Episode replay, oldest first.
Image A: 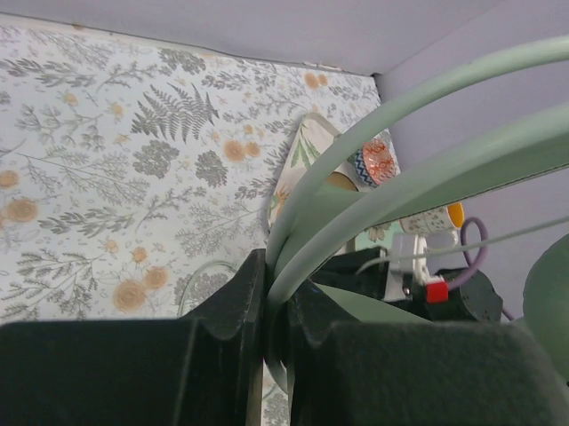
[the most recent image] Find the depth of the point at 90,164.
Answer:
457 mm
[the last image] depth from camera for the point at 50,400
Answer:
30 mm
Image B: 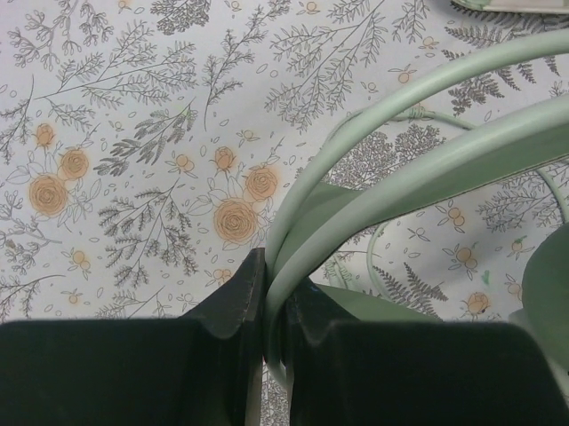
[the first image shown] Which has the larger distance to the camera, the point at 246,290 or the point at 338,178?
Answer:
the point at 338,178
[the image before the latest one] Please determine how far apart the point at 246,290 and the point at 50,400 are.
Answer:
70 mm
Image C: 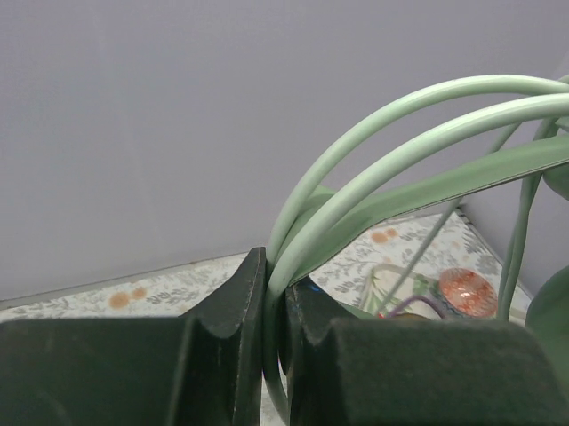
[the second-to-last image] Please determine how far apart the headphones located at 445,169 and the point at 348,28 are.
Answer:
257 mm
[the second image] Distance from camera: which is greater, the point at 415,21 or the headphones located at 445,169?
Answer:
the point at 415,21
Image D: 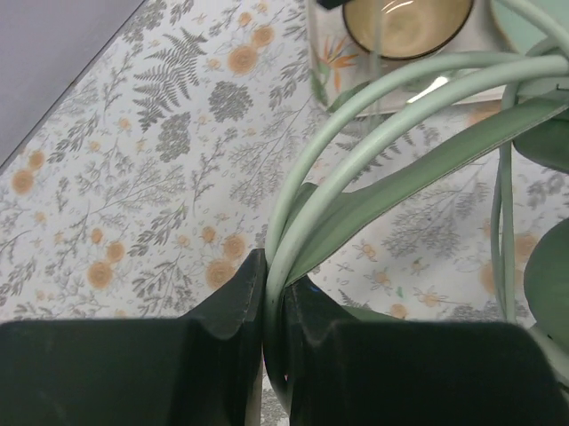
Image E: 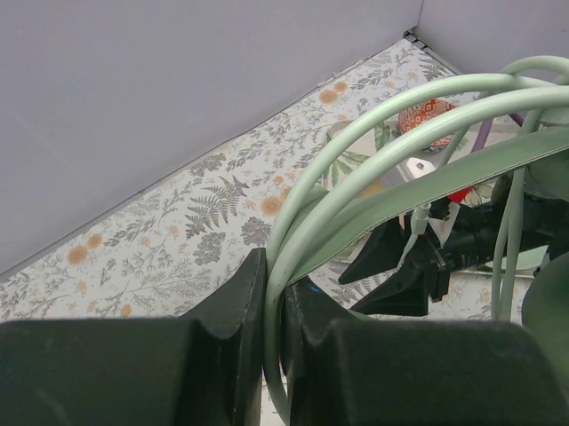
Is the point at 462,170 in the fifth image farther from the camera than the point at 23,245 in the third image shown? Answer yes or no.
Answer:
no
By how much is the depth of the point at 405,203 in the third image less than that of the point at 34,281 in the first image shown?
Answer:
288 mm
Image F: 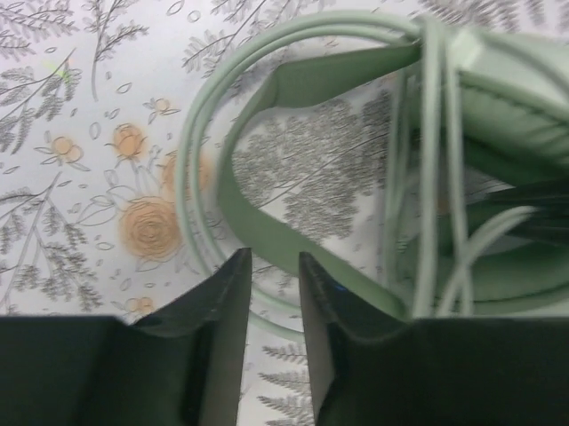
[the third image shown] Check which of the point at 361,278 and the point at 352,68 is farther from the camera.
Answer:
the point at 361,278
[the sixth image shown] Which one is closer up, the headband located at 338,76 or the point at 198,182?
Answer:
the headband located at 338,76
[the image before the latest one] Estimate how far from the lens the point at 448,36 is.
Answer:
779 mm
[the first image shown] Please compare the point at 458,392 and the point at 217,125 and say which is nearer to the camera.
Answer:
the point at 458,392
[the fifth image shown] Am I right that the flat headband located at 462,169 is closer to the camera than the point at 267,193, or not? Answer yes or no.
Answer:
yes
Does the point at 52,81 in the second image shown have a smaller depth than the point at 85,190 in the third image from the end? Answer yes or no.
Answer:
yes
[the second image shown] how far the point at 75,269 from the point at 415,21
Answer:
375 mm
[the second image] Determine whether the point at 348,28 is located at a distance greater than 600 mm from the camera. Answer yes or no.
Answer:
no
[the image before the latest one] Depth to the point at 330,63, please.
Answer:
772 mm
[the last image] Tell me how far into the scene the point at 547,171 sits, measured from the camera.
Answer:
150 mm
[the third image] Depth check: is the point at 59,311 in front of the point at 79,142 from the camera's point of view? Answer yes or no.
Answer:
no
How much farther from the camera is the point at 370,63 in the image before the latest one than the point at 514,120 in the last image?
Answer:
657 mm
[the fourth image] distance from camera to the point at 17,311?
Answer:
520 mm
